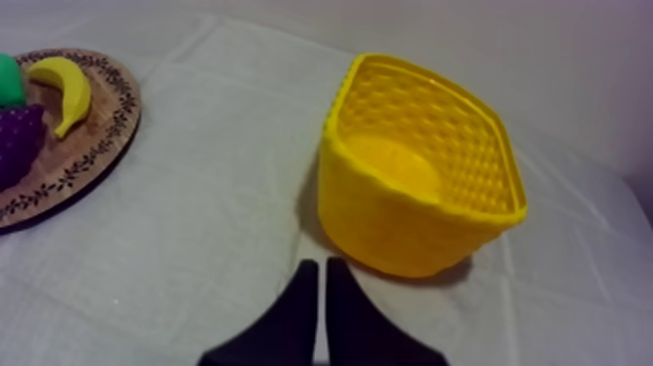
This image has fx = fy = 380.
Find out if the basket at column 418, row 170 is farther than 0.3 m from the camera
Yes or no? Yes
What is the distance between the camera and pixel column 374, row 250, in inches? 11.6 in
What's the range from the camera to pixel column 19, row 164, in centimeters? 26.1 cm
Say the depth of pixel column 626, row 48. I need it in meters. 0.514 m
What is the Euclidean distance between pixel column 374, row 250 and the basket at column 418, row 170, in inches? 6.7 in
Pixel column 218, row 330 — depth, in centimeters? 24.8 cm
